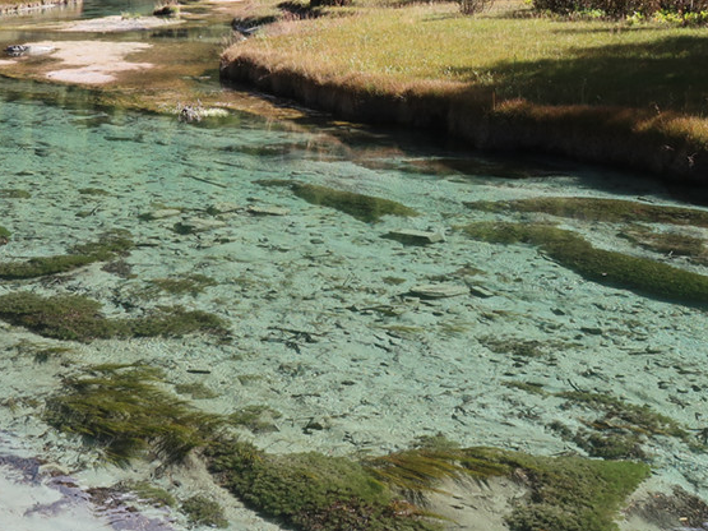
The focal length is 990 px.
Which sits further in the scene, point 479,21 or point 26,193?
point 479,21

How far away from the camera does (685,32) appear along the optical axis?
3765 cm

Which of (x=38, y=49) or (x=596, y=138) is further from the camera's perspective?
(x=38, y=49)

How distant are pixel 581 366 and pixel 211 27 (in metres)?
47.2

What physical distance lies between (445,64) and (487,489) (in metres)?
24.7

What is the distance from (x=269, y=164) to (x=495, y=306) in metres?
10.8

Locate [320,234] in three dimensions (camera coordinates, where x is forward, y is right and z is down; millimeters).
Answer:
(19295, -659, -635)

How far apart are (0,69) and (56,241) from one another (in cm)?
2563

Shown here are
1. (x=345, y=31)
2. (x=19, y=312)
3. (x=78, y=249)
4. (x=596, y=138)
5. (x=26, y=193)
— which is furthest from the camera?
(x=345, y=31)

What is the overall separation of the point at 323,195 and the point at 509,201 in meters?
4.10

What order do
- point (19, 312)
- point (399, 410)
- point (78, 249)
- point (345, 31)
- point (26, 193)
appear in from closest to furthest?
point (399, 410) < point (19, 312) < point (78, 249) < point (26, 193) < point (345, 31)

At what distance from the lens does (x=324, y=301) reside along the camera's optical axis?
52.0ft

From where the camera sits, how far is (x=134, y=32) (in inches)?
2121

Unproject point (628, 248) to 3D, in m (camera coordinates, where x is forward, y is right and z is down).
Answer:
(18.70, 5.01, -0.37)

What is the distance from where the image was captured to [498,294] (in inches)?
643

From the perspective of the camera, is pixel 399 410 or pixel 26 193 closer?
pixel 399 410

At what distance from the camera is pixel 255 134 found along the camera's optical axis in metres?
28.7

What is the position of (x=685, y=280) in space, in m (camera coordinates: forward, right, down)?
(16.96, 5.46, 0.19)

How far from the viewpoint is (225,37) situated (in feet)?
170

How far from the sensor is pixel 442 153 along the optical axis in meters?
26.9

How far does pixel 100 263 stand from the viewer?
56.7 ft

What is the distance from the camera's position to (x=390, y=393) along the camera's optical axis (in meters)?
12.8

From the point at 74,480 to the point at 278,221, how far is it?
10.2 metres
